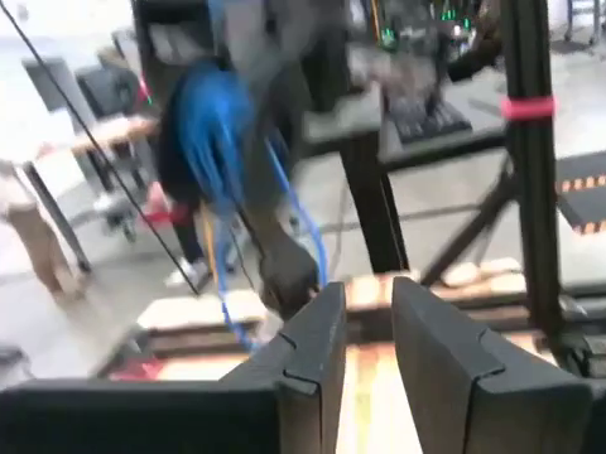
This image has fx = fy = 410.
The distance between the camera and the surface at (x=415, y=66) comes out to 9.0 inches.
The depth at the surface at (x=106, y=317) is 103.0 inches.
The distance from the camera to the surface at (x=374, y=370) is 22.6 inches.
Of the surface at (x=116, y=295) and the surface at (x=231, y=339), the one nearer the lens is the surface at (x=231, y=339).
By my estimate, the surface at (x=130, y=317) is 99.5 inches from the camera.
The camera sees the surface at (x=246, y=337) at a depth of 28.1 inches.
